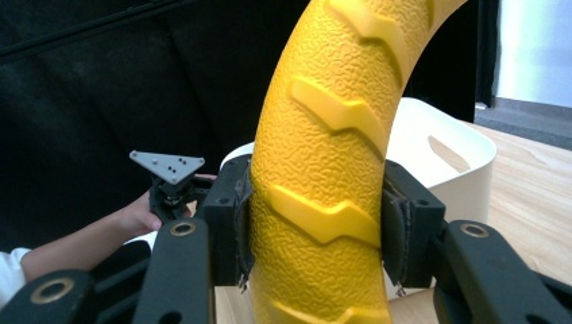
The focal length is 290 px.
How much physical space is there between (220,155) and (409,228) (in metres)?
1.348

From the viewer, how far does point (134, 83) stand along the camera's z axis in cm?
112.6

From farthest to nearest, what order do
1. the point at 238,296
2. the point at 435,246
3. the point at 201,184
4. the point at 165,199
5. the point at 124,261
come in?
the point at 124,261 → the point at 201,184 → the point at 165,199 → the point at 238,296 → the point at 435,246

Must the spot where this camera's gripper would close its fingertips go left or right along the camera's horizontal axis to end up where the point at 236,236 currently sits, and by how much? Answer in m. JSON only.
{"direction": "left", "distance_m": 0.022}

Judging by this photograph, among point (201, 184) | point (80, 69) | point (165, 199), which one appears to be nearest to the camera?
point (165, 199)

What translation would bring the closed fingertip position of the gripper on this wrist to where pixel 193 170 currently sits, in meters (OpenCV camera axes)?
(-0.133, 0.006, 0.285)

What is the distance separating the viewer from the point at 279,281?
0.080m

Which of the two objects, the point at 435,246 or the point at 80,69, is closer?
the point at 435,246

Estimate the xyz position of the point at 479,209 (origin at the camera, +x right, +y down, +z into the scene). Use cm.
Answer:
(16.7, 4.1, 25.0)

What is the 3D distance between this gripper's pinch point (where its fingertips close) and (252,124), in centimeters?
130.2

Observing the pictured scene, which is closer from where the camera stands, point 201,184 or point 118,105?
point 201,184

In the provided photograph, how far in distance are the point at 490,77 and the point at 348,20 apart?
6.435 ft

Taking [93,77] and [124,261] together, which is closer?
[124,261]

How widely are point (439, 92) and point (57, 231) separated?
184.2cm

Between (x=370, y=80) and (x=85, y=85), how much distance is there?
1.264 meters

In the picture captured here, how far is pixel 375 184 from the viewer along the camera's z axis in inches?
3.15

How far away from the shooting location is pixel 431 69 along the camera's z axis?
54.50 inches

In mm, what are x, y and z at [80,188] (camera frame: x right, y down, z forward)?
(-846, 110, 1201)

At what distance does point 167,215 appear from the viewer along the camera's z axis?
15.83 inches

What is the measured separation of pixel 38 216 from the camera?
1.200 meters

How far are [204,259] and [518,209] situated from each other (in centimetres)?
43.1

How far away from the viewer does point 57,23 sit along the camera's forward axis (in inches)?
37.70

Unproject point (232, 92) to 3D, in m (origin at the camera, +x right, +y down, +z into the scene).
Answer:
(-0.234, -0.307, 1.303)

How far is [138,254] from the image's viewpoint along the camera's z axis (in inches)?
21.21

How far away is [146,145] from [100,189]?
273 millimetres

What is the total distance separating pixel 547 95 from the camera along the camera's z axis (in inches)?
55.65

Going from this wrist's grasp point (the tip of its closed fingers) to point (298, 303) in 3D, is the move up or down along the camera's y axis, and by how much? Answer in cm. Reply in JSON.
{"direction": "down", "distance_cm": 3.1}
